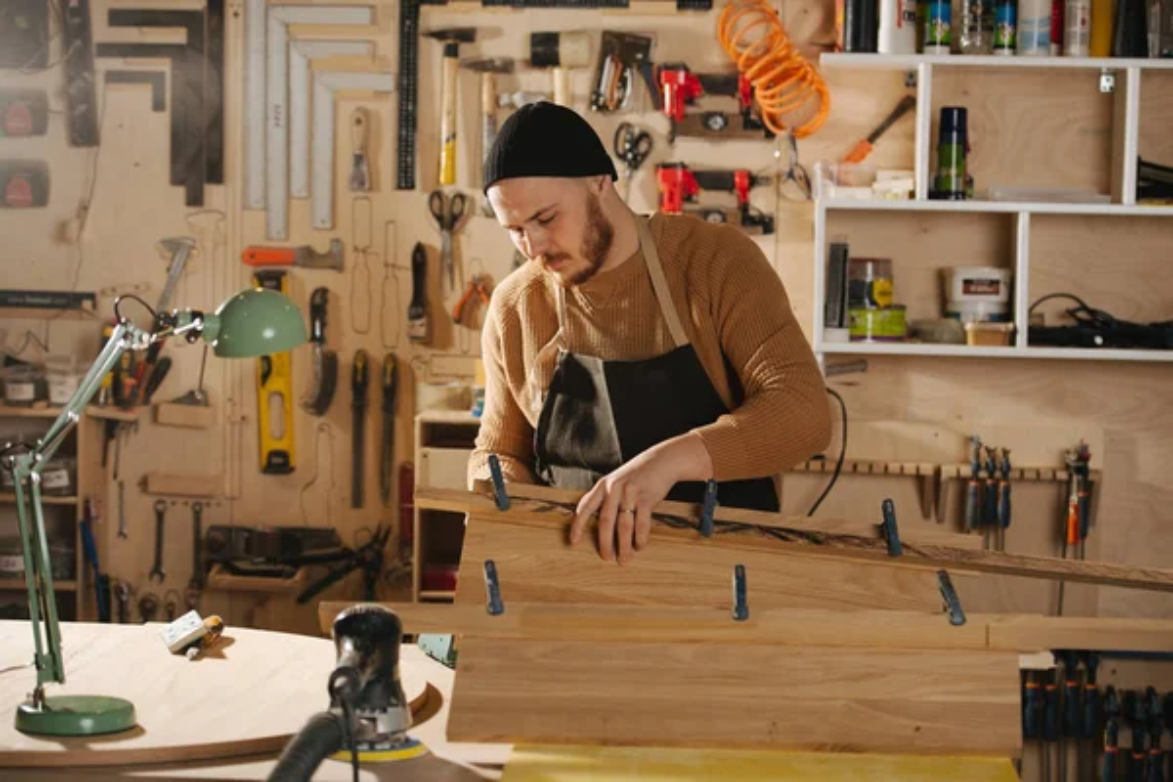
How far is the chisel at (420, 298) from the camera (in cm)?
503.9
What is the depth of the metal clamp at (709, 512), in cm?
224.2
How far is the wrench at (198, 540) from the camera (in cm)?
521.9
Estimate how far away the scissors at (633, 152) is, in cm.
490.2
